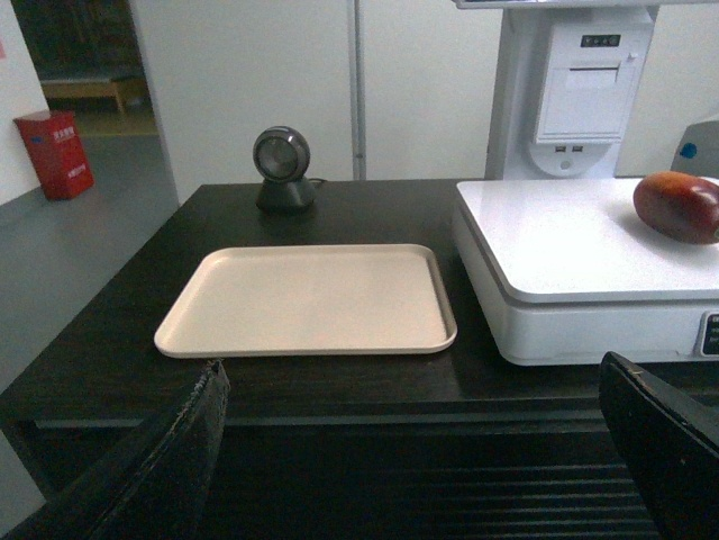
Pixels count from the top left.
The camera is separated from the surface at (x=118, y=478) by 2.7 in.
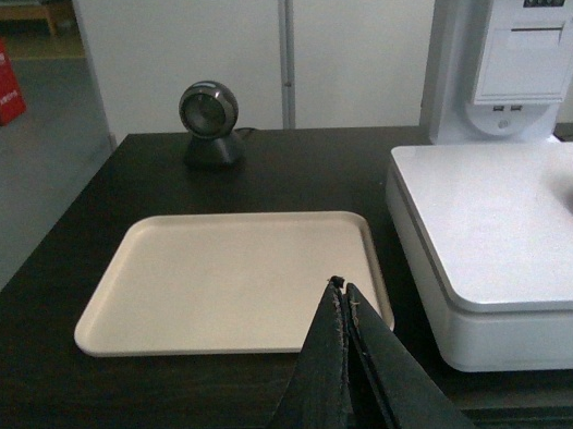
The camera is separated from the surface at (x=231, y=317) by 17.3 in.
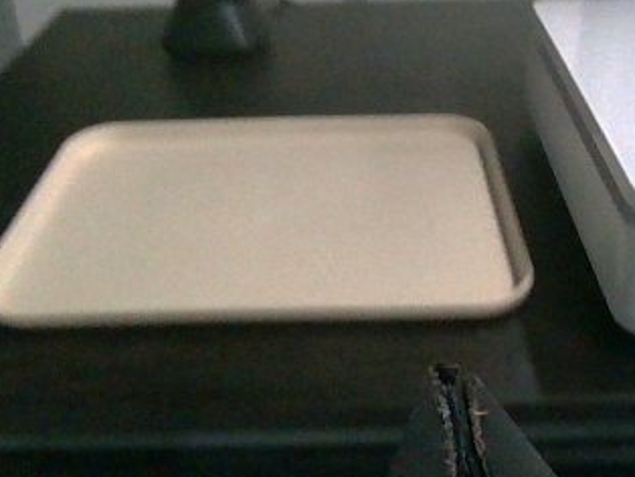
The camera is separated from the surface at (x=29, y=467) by 15.8 in.
